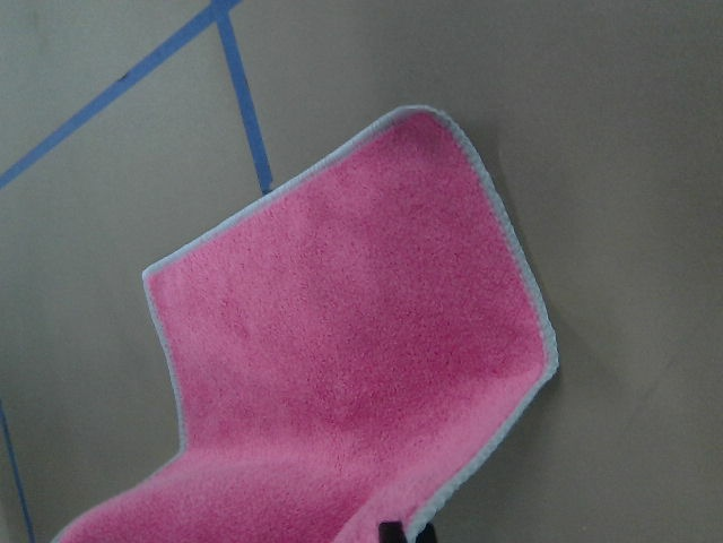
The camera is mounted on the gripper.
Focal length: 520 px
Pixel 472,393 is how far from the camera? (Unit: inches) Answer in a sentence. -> The z-distance from the camera to pixel 472,393 is 9.1 inches.
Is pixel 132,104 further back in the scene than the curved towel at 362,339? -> yep
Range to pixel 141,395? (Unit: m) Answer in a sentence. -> Measured from the camera, pixel 141,395 is 0.370 metres away.
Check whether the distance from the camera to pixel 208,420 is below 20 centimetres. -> nope
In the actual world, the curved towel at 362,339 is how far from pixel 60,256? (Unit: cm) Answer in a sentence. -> The straight-line distance between the curved towel at 362,339 and pixel 60,256 is 27.9 centimetres.
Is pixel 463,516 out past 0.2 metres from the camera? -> yep
